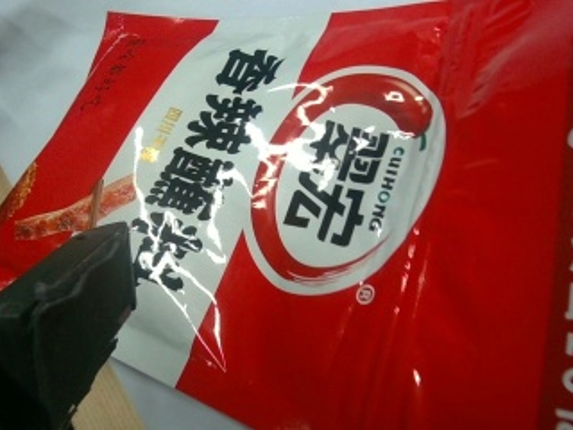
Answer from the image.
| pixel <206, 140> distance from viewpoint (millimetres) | 149 |
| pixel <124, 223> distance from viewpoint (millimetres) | 89 |
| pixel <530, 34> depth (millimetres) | 125 |
